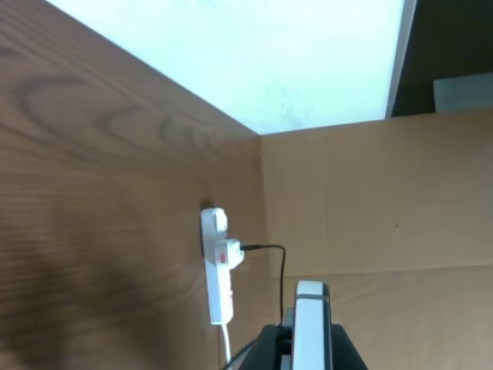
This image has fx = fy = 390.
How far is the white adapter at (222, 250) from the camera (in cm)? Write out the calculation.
Real size ≈ 20.8 cm
Edge pixels: (218, 208), (230, 319)
Size in the image = √((230 - 218)² + (319 - 208)²) = 112 px
Depth = focal length · real size / size in the image = 390 · 20.8 / 112 = 72.4 cm
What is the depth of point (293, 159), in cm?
110.3
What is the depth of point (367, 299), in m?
1.058
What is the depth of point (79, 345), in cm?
38.5
